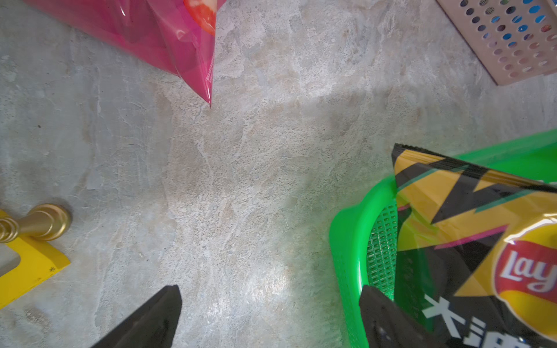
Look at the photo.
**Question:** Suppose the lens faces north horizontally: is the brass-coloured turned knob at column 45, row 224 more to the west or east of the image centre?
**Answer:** west

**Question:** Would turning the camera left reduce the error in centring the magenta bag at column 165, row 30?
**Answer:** yes

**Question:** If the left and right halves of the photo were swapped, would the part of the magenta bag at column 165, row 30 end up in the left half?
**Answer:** no

